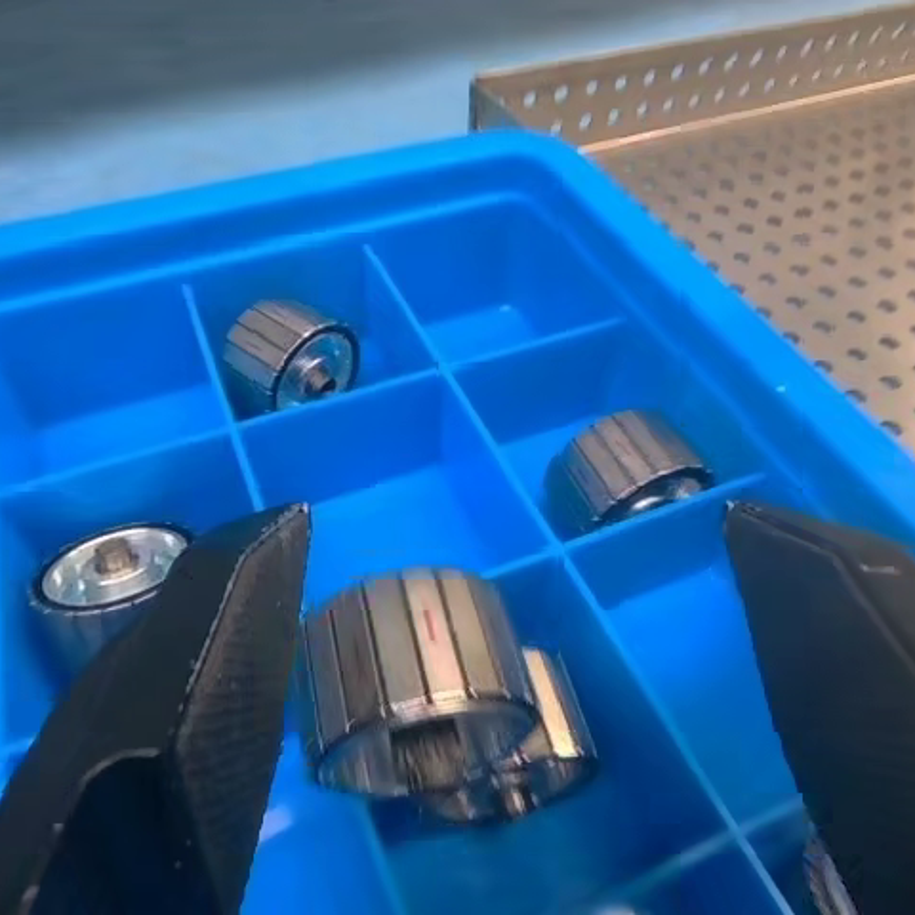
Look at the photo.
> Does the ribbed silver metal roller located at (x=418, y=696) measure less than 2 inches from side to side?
Yes
